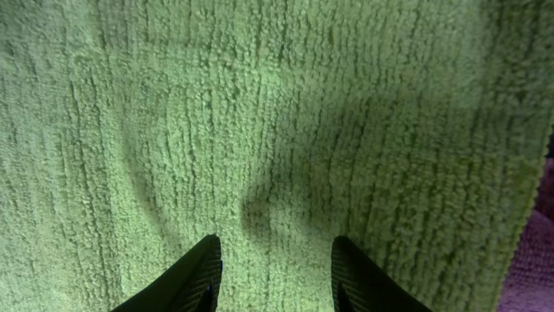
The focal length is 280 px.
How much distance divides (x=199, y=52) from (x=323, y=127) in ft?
0.152

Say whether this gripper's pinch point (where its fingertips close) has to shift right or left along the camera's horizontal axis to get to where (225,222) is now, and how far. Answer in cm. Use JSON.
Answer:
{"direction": "left", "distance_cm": 1.9}

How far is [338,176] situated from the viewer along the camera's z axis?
9.2 centimetres

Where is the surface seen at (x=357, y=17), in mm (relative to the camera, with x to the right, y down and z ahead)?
(24, -40, 81)

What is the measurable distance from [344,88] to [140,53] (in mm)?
69

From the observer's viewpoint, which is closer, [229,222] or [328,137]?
[328,137]

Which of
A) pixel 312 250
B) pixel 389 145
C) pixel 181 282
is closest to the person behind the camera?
pixel 181 282

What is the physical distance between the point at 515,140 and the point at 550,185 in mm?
31

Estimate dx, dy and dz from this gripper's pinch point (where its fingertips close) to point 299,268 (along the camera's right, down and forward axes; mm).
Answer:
(10, 11, 17)

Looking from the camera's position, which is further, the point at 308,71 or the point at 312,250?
the point at 312,250

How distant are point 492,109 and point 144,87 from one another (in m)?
0.107

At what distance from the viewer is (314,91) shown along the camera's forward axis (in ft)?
0.286

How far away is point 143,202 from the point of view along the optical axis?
4.41 inches

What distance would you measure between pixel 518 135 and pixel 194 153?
97 millimetres

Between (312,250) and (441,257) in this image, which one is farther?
(312,250)

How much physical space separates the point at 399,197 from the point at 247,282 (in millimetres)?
73

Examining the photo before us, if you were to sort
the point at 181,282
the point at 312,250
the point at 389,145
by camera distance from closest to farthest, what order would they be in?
the point at 181,282, the point at 389,145, the point at 312,250

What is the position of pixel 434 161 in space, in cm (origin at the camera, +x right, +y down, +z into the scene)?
(4.5, 0.2, 7.8)

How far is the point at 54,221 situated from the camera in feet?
0.395

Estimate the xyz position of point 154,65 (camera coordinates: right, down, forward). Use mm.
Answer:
(-41, -30, 95)

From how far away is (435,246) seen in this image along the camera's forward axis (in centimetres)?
8.0

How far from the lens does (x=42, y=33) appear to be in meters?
0.095

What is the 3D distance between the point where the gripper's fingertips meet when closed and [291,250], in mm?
17

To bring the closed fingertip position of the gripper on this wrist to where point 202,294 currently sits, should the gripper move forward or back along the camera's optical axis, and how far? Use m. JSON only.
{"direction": "back", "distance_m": 0.020}

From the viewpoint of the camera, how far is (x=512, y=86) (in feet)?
0.232

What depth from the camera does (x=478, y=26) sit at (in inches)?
2.84

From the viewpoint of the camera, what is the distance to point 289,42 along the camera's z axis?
0.086m
